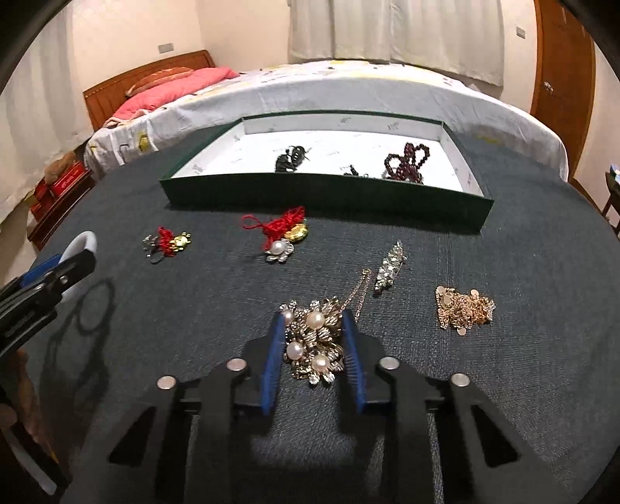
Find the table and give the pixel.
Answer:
[523,388]

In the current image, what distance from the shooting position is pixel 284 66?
50.47 inches

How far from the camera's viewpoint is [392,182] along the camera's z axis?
159mm

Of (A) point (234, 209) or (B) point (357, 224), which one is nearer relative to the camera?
(B) point (357, 224)

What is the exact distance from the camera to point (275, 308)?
0.468 ft

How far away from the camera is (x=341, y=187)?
0.572ft

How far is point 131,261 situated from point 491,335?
0.304 meters

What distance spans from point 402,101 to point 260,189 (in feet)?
1.434

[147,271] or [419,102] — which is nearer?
[147,271]

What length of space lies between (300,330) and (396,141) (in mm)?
290

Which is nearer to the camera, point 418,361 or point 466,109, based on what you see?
point 418,361

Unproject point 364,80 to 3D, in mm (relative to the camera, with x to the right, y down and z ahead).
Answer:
(114, -406, 413)

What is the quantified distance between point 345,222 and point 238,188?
10.0 cm

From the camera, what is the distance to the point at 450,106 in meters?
0.378

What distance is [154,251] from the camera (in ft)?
0.622

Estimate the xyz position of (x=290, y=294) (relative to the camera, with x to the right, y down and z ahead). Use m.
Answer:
(-0.014, 0.021, 0.148)

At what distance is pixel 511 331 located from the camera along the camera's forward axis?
0.358 ft

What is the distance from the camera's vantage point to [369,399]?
6.4 cm

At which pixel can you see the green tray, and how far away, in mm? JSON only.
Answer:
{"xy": [326, 196], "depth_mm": 185}

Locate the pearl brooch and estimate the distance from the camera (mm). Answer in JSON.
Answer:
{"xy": [313, 341], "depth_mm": 119}
